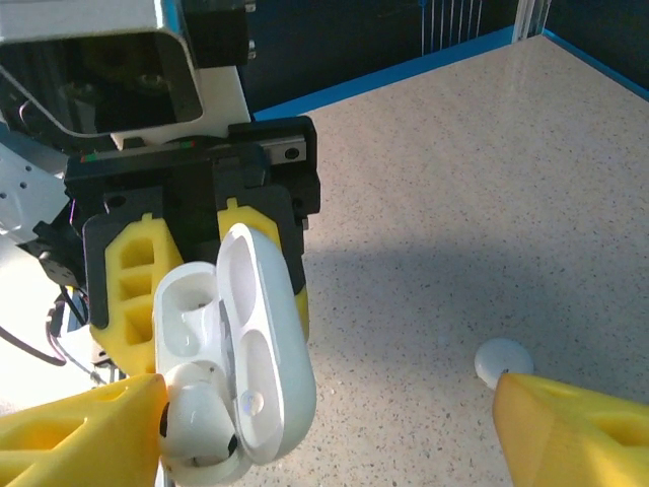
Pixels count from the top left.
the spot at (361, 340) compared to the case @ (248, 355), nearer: the case @ (248, 355)
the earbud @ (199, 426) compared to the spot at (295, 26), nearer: the earbud @ (199, 426)
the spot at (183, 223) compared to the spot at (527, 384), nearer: the spot at (527, 384)
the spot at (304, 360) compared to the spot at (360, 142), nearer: the spot at (304, 360)
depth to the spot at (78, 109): 10.8 cm
